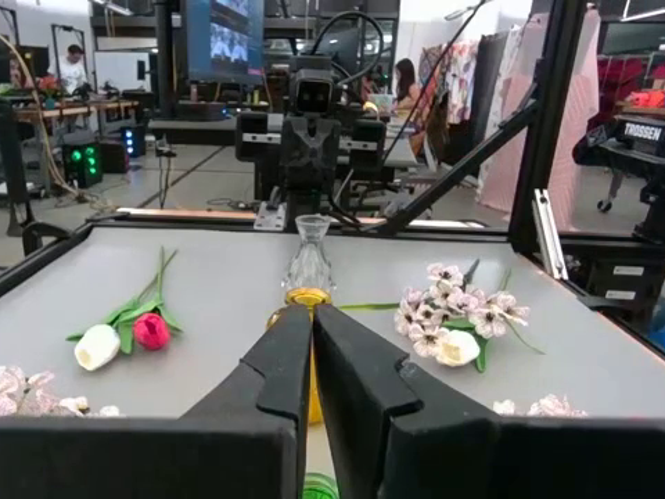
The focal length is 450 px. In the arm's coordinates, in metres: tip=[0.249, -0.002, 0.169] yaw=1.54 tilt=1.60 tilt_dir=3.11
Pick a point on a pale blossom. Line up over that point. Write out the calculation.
Pale blossom: pixel (456, 345)
Where the gripper would land: below the picture
Offset right in the picture ≈ 0.161 m
Offset up in the picture ≈ 0.259 m
Picture right, in the arm's axes = (cos(yaw), sin(yaw)) = (cos(1.54), sin(1.54)) = (0.031, 1.000)
Picture up, in the arm's axes = (-sin(yaw), cos(yaw)) = (-1.000, 0.031)
Move = offset right * picture right + offset up * picture up = 0.161 * (0.031, 1.000) + 0.259 * (-1.000, 0.031) = (-0.254, 0.169) m
New position = tip + move = (0.249, -0.002) + (-0.254, 0.169) = (-0.005, 0.167) m
Length of the move = sqrt((-0.254)^2 + 0.169^2) = 0.305 m
Lined up to begin with (within 0.02 m)? 0.305 >= 0.02, so no
